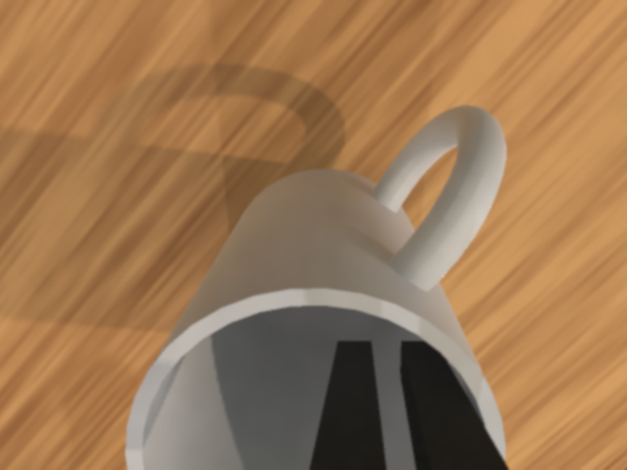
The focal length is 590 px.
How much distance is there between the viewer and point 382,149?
20.5 centimetres

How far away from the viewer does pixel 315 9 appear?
0.633 feet

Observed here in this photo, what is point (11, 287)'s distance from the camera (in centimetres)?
22.4

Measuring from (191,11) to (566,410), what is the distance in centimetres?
20.3

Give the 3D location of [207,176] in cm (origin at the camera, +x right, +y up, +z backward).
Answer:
(-3.8, 2.1, -21.0)

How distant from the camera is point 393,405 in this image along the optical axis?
16.8 cm

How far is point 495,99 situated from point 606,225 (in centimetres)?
6.2

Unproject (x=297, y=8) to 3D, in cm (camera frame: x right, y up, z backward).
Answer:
(-0.5, 7.4, -19.3)

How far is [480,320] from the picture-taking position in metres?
0.22

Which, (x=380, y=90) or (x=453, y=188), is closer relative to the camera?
(x=453, y=188)

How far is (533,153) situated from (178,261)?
133 mm

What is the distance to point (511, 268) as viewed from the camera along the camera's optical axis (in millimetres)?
215

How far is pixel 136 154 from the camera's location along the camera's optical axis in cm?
20.8

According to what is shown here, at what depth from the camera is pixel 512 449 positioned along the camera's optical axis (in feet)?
0.78

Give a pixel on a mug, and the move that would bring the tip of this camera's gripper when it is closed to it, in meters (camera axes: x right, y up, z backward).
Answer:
(320, 259), offset (-0.014, 0.022, 0.017)

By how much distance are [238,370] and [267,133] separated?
0.08m
